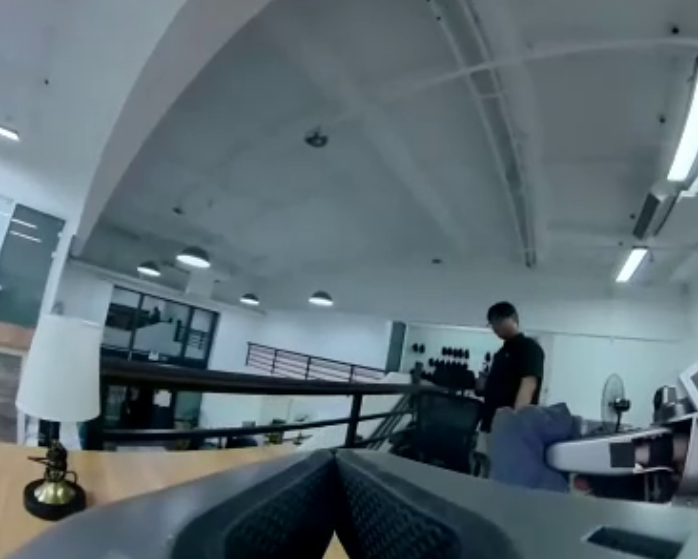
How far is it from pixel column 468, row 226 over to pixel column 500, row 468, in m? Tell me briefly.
Roughly 4.5 metres in a straight line.
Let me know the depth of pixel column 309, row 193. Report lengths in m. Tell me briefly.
The camera is 4.0 metres from pixel column 309, row 193.
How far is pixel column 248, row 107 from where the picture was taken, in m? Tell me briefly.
The depth is 2.7 metres.
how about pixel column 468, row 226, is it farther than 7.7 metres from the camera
No
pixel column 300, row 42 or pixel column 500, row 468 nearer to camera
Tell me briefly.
Pixel column 500, row 468 is in front.
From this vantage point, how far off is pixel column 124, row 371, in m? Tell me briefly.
Roughly 0.7 metres.
